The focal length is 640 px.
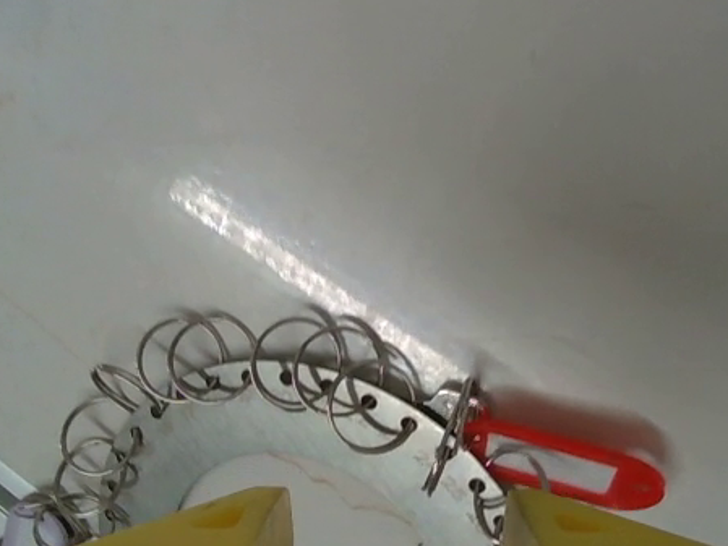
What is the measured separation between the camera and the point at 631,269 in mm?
140

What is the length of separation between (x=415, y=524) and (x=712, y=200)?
0.110 metres

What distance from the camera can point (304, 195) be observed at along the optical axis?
0.524 feet

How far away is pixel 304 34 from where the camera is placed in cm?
15.1

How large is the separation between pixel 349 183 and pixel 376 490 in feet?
0.270

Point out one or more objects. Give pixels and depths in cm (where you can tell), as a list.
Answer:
- keys [646,488]: 14.4 cm
- keyring [279,420]

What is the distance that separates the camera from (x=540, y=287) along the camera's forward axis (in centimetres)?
14.7

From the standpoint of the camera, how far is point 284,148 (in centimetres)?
15.9

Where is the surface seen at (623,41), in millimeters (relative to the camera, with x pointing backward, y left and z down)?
(-131, -54, -48)

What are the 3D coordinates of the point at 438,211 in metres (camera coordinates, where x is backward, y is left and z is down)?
(-0.150, -0.018, -0.014)

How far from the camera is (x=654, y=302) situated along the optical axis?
140 mm

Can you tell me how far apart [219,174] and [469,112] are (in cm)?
6.6

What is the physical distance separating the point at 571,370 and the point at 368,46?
8.9 cm

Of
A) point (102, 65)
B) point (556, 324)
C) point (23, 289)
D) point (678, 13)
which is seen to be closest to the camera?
point (678, 13)

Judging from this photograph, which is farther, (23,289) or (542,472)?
(23,289)

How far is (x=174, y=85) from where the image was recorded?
164 mm

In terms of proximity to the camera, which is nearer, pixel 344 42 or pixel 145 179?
pixel 344 42

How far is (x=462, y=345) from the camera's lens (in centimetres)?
15.5
